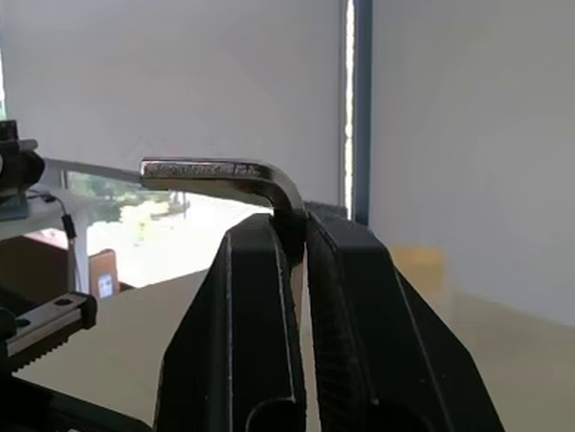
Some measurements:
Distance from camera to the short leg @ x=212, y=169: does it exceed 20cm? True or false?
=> false
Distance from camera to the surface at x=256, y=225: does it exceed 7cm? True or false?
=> true
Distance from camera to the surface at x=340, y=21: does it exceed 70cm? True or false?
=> true
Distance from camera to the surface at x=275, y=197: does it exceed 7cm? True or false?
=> true
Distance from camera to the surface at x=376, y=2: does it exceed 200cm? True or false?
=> false
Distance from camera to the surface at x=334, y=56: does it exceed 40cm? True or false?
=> true
